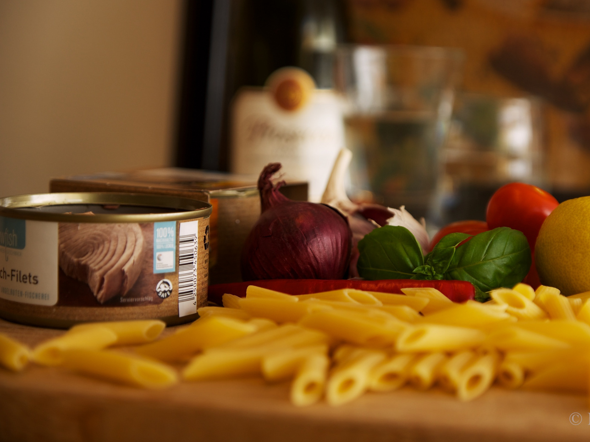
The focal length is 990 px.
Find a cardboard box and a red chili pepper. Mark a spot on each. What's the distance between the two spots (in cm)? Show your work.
Cardboard box: pixel (201, 188), depth ≈ 47.7 cm
Red chili pepper: pixel (330, 286), depth ≈ 43.4 cm
Offset in the image plane ≈ 7.7 cm
Depth offset = 47.7 - 43.4 = 4.3 cm
Total distance = √(offset in the image plane² + depth offset²) = √(7.7² + 4.3²) = 8.8 cm
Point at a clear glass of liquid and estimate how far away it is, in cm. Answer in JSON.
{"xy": [397, 120], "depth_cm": 71.7}
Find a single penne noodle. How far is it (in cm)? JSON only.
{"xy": [196, 339], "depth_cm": 37.0}
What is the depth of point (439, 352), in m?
0.372
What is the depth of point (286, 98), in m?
0.719
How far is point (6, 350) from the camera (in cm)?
35.8
